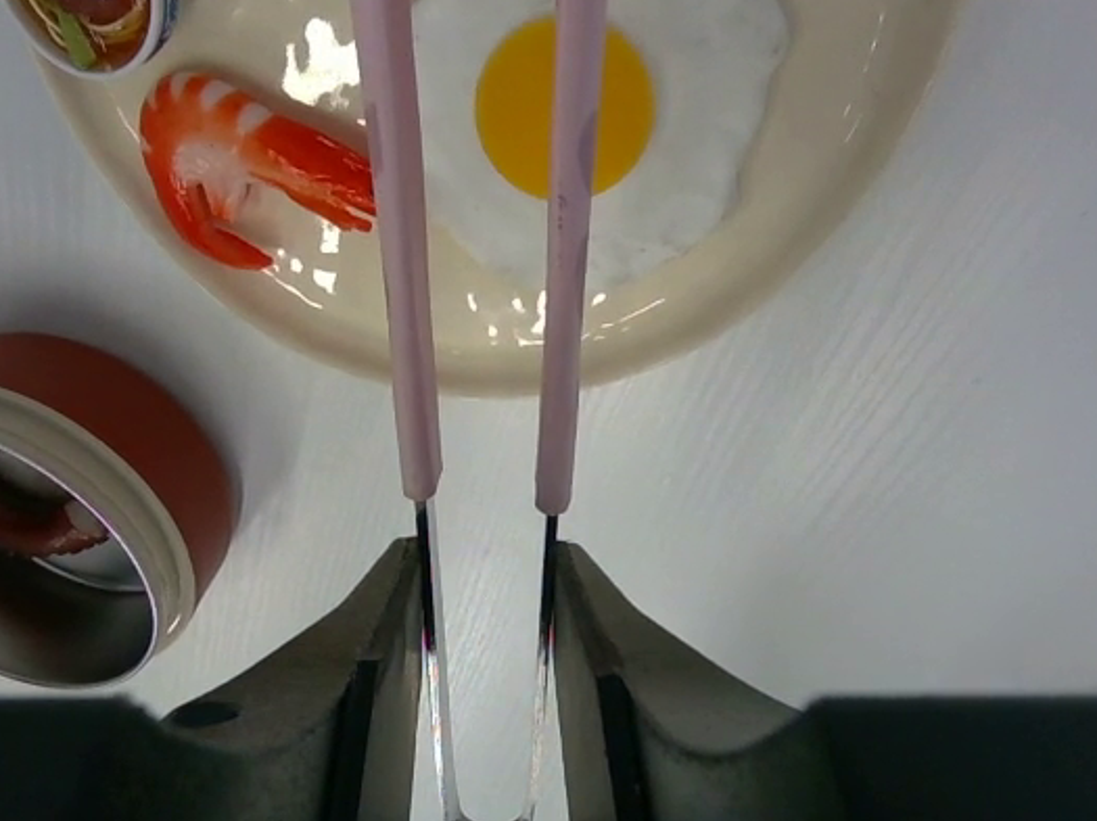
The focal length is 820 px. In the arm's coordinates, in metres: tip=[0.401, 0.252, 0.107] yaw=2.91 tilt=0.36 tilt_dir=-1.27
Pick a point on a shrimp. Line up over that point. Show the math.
Shrimp: pixel (212, 143)
Spot straight below the gripper: (551, 350)
Offset right in the picture ≈ -0.081 m
Offset up in the picture ≈ 0.056 m
Picture right, in the arm's axes = (cos(yaw), sin(yaw)) = (cos(2.91), sin(2.91)) = (-0.973, 0.230)
Picture up, in the arm's axes = (-sin(yaw), cos(yaw)) = (-0.230, -0.973)
Move = offset right × picture right + offset up × picture up = -0.081 × (-0.973, 0.230) + 0.056 × (-0.230, -0.973) = (0.066, -0.073) m
Target = tip + move = (0.401, 0.252) + (0.066, -0.073) = (0.467, 0.179) m
Length of the move = √(0.066² + (-0.073)²) = 0.098 m
Lined up before moving (within 0.02 m)? 0.098 ≥ 0.02, so no
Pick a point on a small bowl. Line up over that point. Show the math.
Small bowl: pixel (78, 420)
Spot straight below the gripper: (551, 350)
Offset right in the picture ≈ -0.130 m
Offset up in the picture ≈ -0.017 m
Picture right, in the arm's axes = (cos(yaw), sin(yaw)) = (cos(2.91), sin(2.91)) = (-0.973, 0.230)
Picture up, in the arm's axes = (-sin(yaw), cos(yaw)) = (-0.230, -0.973)
Move = offset right × picture right + offset up × picture up = -0.130 × (-0.973, 0.230) + (-0.017) × (-0.230, -0.973) = (0.130, -0.013) m
Target = tip + move = (0.401, 0.252) + (0.130, -0.013) = (0.531, 0.239) m
Length of the move = √(0.130² + (-0.013)²) = 0.131 m
Lined up before moving (within 0.02 m)? 0.131 ≥ 0.02, so no
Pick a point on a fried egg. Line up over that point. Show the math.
Fried egg: pixel (694, 42)
Spot straight below the gripper: (551, 350)
Offset right in the picture ≈ 0.029 m
Offset up in the picture ≈ 0.078 m
Picture right, in the arm's axes = (cos(yaw), sin(yaw)) = (cos(2.91), sin(2.91)) = (-0.973, 0.230)
Picture up, in the arm's axes = (-sin(yaw), cos(yaw)) = (-0.230, -0.973)
Move = offset right × picture right + offset up × picture up = 0.029 × (-0.973, 0.230) + 0.078 × (-0.230, -0.973) = (-0.046, -0.069) m
Target = tip + move = (0.401, 0.252) + (-0.046, -0.069) = (0.355, 0.183) m
Length of the move = √((-0.046)² + (-0.069)²) = 0.083 m
Lined up before moving (within 0.02 m)? 0.083 ≥ 0.02, so no
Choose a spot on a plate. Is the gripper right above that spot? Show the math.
Plate: pixel (872, 3)
Spot straight below the gripper: (551, 350)
Offset right in the picture ≈ 0.064 m
Offset up in the picture ≈ 0.085 m
Picture right, in the arm's axes = (cos(yaw), sin(yaw)) = (cos(2.91), sin(2.91)) = (-0.973, 0.230)
Picture up, in the arm's axes = (-sin(yaw), cos(yaw)) = (-0.230, -0.973)
Move = offset right × picture right + offset up × picture up = 0.064 × (-0.973, 0.230) + 0.085 × (-0.230, -0.973) = (-0.082, -0.068) m
Target = tip + move = (0.401, 0.252) + (-0.082, -0.068) = (0.319, 0.184) m
Length of the move = √((-0.082)² + (-0.068)²) = 0.107 m
Lined up (within 0.02 m)? 0.107 ≥ 0.02, so no
